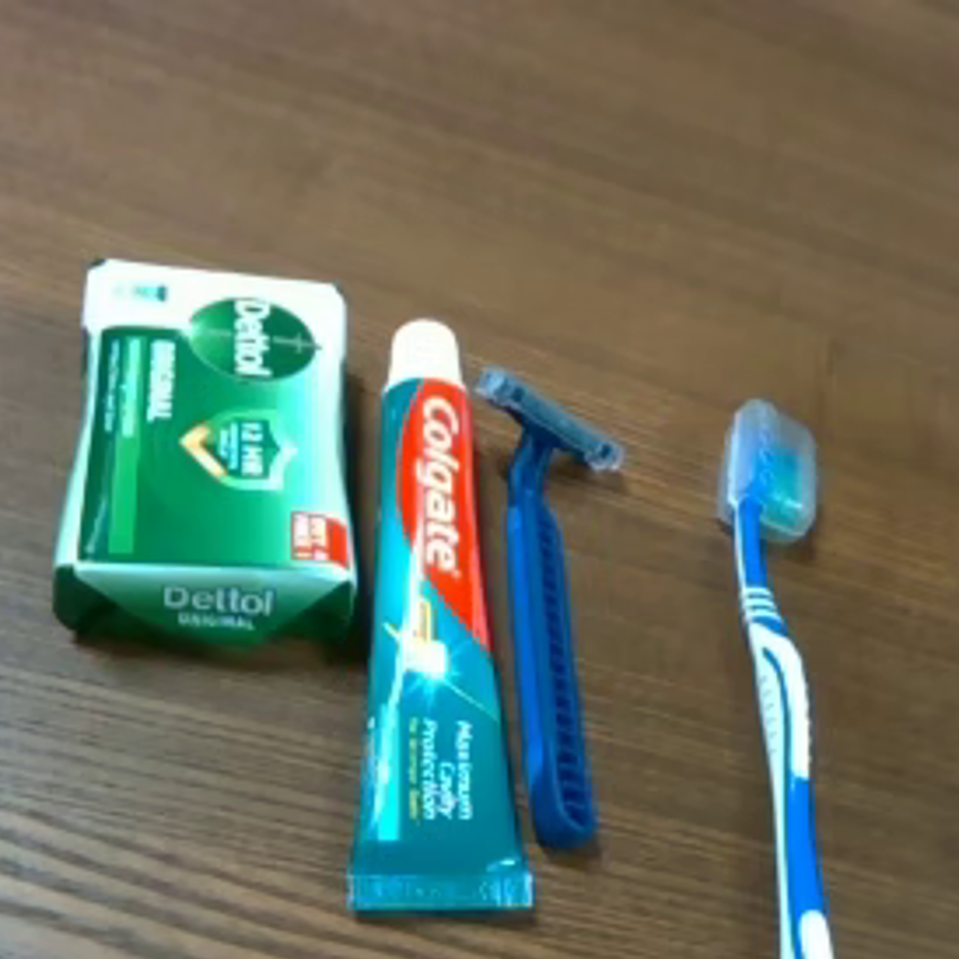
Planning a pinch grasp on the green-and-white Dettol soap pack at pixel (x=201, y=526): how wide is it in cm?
That'd be about 5.2 cm.
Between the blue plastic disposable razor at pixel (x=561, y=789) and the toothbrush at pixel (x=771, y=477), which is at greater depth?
My answer is the toothbrush.
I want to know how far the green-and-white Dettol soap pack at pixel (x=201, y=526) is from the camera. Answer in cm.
Maybe 21.6 cm.
